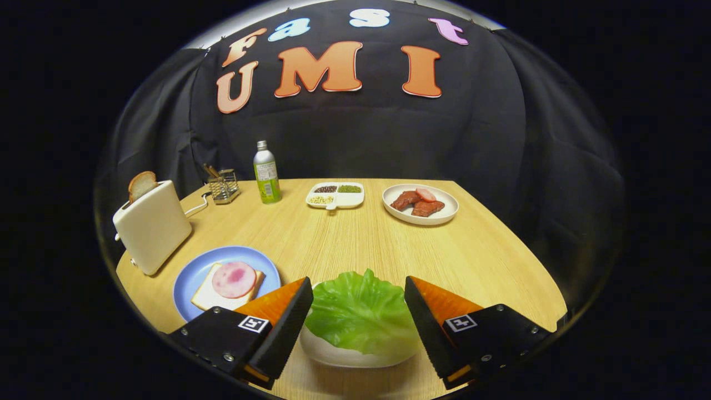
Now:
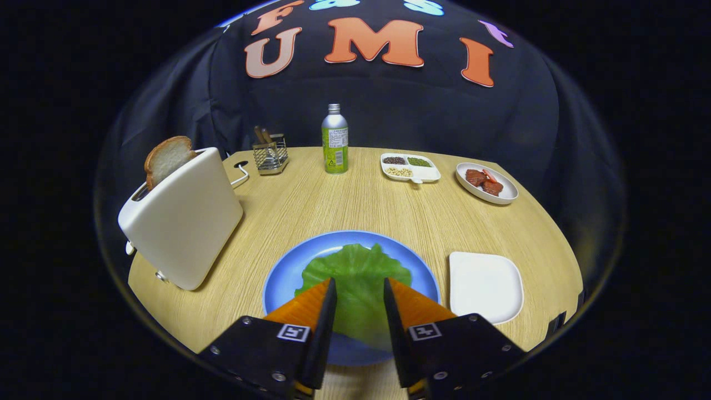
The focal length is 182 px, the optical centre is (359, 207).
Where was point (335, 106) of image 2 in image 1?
[262, 143]
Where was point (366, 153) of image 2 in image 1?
[308, 183]
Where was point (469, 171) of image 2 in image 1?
[404, 193]
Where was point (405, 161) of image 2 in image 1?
[336, 189]
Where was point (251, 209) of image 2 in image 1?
[199, 229]
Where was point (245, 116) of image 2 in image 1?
[218, 149]
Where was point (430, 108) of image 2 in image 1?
[371, 132]
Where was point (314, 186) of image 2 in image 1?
[247, 214]
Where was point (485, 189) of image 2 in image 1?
[414, 210]
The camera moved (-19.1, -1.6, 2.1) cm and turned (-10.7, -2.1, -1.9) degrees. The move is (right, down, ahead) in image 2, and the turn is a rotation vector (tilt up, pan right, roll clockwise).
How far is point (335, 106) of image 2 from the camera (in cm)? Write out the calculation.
In image 1: (262, 143)
Lens distortion: too large to triangulate
Estimated depth ≈ 37.1 cm
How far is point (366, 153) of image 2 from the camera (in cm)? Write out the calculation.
In image 1: (308, 183)
Lens distortion: too large to triangulate
Estimated depth ≈ 62.5 cm
